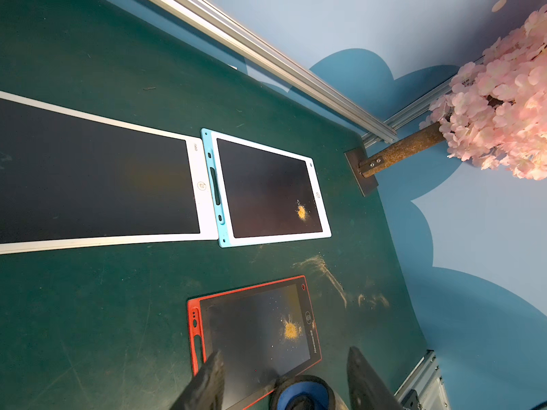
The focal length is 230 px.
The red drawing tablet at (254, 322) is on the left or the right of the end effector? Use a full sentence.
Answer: In the photo, the red drawing tablet at (254, 322) is found to the left of the gripper.
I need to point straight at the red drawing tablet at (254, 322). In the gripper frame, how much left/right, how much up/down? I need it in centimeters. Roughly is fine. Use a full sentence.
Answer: To line the gripper up with the red drawing tablet at (254, 322) in its own frame, it should move 5 cm to the left and 19 cm down.
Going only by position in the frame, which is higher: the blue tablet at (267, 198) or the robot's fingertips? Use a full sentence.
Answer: The blue tablet at (267, 198) is higher in the frame.
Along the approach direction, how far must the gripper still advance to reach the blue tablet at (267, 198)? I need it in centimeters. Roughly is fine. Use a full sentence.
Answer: In the gripper's forward direction, the gap from the tips to the blue tablet at (267, 198) measures 33 cm.
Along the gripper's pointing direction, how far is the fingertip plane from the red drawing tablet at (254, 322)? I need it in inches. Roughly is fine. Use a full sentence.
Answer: Only counting the approach direction, the red drawing tablet at (254, 322) is forward of the fingertip plane by 7 in.
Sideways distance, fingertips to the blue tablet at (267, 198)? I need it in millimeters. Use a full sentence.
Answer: Lining my fingers up with the blue tablet at (267, 198) takes a sideways move of 32 mm to the left.
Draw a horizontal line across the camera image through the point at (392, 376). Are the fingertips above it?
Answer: Yes.
